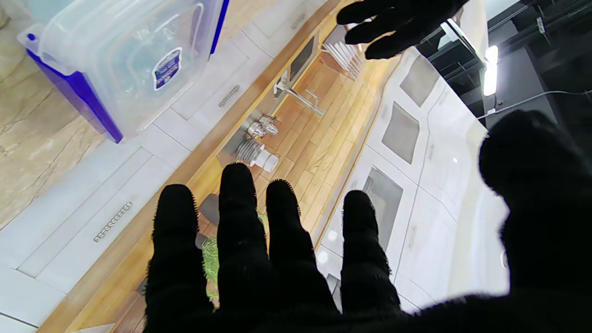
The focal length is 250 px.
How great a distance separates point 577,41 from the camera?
10.622 ft

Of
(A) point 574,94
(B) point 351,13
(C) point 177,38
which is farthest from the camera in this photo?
(A) point 574,94

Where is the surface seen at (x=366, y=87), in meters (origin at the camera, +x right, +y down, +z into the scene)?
(0.228, -0.250, 0.807)

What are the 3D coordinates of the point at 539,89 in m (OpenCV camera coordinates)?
(3.323, -1.035, 3.384)

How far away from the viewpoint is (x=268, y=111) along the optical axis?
64.1cm

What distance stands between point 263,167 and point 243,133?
95 mm

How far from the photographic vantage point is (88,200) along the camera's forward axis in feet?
1.38

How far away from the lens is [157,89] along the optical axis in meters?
0.25

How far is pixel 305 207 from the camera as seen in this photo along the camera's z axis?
58.2 centimetres

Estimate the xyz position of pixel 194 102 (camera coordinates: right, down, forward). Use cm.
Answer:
(-22.3, -13.9, 55.7)

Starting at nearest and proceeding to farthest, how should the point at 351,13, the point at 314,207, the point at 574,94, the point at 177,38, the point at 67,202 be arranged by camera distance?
the point at 177,38 → the point at 351,13 → the point at 67,202 → the point at 314,207 → the point at 574,94

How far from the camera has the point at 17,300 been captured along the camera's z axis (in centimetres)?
35.0

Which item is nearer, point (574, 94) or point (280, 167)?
point (280, 167)

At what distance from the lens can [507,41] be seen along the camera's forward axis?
4047 millimetres

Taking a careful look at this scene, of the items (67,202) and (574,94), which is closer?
(67,202)

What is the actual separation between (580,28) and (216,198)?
5198 millimetres

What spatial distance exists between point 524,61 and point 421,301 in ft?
15.52

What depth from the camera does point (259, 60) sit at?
67.9 cm

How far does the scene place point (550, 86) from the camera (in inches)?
129.86

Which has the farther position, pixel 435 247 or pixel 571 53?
pixel 571 53

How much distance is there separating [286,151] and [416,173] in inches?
16.50

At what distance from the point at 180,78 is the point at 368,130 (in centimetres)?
57.0

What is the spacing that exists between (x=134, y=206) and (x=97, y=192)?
61mm
